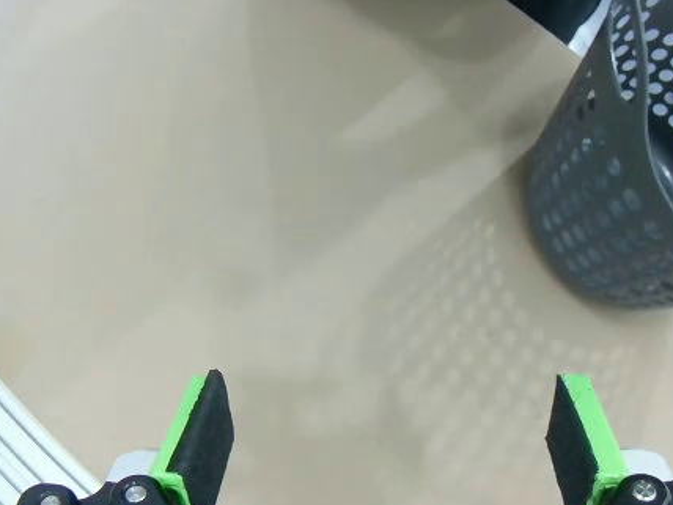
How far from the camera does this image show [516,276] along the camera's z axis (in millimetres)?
465

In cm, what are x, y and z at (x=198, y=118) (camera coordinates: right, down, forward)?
(-12.0, -11.4, 47.3)

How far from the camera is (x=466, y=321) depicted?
17.80 inches

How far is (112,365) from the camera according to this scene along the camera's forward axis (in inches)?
16.41

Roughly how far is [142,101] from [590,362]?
0.453 m

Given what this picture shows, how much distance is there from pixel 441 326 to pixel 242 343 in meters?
0.157

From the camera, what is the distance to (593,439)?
3.91 inches

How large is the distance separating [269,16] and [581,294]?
1.259ft

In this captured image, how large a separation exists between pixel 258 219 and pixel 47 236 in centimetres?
18.1

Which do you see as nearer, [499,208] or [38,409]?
[38,409]

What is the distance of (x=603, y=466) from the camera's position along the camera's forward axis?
0.302ft

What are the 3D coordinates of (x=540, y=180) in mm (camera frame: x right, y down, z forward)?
(160, -57, 428)

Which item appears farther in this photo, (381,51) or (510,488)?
(381,51)

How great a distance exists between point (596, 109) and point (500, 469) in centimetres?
28.9

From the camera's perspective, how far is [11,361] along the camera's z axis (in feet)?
1.339

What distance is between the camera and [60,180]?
448 millimetres

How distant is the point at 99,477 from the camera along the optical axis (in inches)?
15.54

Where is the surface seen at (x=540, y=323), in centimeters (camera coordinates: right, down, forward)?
(17.1, 6.1, 45.8)

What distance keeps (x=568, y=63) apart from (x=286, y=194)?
319 mm

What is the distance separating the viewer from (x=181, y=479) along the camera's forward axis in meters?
0.102
